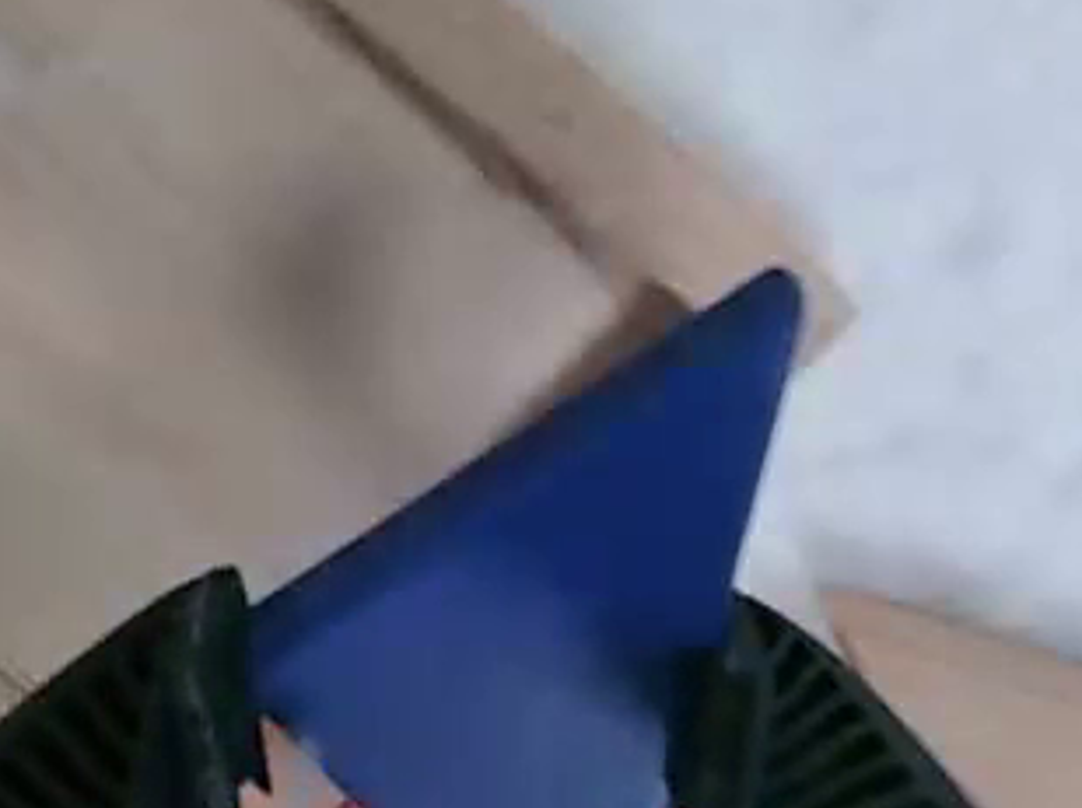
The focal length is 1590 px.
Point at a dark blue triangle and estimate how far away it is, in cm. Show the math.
Location: (474, 666)
Edge pixels: (336, 554), (692, 657)
Span in the image = √((692 - 336)² + (657 - 554)²) = 371 px
True span ≈ 2.9 cm
Depth = focal length × true span / span in the image = 1590 × 2.9 / 371 = 12.4 cm
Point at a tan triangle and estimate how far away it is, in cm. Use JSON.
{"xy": [1073, 753], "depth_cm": 17.4}
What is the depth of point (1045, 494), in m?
0.17
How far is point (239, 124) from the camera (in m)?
0.15
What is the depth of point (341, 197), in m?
0.15
